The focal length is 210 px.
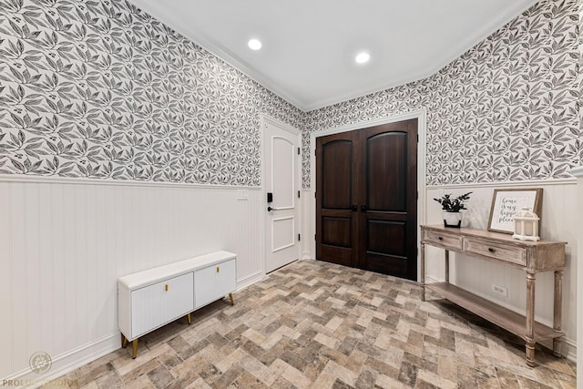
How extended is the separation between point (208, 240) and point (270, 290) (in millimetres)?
945

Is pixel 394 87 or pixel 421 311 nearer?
pixel 421 311

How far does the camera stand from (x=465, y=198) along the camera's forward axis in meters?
2.07

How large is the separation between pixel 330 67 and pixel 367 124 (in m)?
0.96

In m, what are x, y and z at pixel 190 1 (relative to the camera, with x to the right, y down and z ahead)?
(-0.82, -1.58, 1.71)

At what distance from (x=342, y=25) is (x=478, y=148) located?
179 centimetres

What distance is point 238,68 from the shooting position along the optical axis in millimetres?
2500

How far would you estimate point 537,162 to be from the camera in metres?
1.67

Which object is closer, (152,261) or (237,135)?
(152,261)

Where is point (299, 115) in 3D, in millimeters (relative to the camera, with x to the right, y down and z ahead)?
(134, -1371, 3621)

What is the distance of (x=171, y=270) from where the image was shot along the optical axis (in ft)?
5.75

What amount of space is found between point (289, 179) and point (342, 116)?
1324 mm

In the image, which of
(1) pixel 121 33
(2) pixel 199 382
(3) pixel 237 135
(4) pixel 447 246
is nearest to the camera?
(2) pixel 199 382

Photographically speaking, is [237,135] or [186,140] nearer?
[186,140]

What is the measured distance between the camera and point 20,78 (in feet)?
4.00

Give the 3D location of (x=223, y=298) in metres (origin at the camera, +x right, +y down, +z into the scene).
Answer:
(-0.75, 1.15, 2.32)

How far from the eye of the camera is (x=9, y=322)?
1183 mm

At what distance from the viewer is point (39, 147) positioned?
1.27 metres

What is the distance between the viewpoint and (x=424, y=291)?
221cm

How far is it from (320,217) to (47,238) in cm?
303

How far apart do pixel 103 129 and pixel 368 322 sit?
2612mm

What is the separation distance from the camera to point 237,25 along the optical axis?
1.95 metres

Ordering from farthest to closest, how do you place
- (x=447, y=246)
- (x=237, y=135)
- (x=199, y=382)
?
(x=237, y=135) → (x=447, y=246) → (x=199, y=382)
